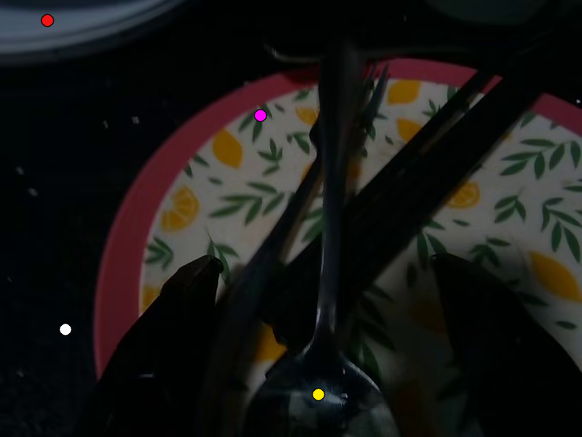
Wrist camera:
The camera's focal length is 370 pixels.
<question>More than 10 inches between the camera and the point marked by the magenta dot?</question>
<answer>no</answer>
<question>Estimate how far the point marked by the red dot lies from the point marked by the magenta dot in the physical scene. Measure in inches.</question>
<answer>5 inches</answer>
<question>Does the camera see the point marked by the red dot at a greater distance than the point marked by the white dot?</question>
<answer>yes</answer>
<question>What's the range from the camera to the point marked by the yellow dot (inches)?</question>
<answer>4 inches</answer>
